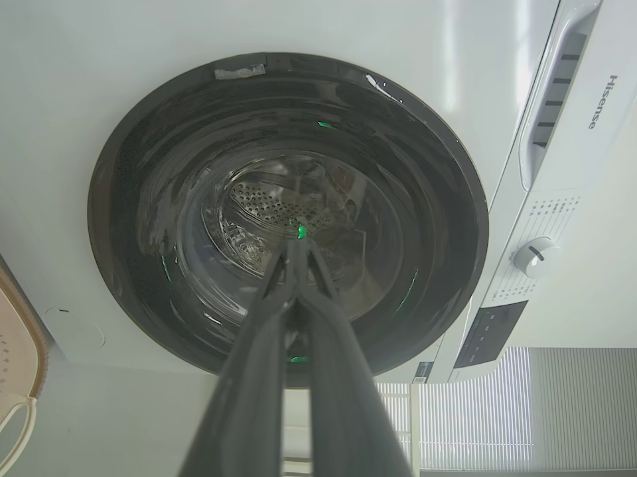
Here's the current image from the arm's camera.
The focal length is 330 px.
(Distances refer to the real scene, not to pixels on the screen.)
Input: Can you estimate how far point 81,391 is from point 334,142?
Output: approx. 0.751 m
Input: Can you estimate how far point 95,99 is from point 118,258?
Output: approx. 0.199 m
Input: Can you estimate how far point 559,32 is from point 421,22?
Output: approx. 0.142 m
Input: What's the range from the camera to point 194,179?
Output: approx. 0.384 m
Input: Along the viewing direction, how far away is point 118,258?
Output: approx. 0.418 m
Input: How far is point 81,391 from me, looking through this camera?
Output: approx. 0.666 m
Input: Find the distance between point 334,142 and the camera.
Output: approx. 0.344 m
